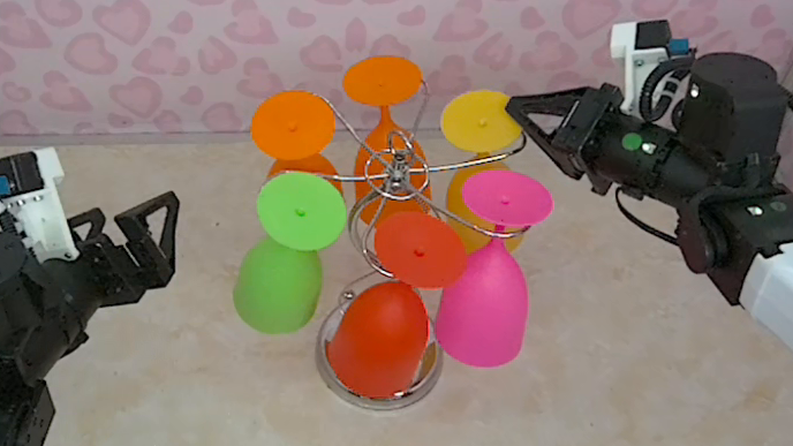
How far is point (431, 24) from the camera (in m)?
1.124
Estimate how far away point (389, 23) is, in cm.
112.1
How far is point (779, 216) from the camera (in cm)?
60.3
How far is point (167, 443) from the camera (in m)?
0.940
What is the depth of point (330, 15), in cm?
111.5
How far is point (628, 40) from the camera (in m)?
0.738
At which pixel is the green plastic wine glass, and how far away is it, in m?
(300, 214), 0.713 m
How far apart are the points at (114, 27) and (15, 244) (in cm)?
59.1
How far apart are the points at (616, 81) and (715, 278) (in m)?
0.634
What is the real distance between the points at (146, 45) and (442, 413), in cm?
60.1
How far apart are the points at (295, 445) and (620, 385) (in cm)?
37.8
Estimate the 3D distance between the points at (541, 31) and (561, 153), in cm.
48.1
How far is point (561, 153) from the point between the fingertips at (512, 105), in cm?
9.7
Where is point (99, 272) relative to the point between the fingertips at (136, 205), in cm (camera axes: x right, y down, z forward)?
-1.2, 5.4, -8.7
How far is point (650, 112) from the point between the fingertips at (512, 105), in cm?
13.0
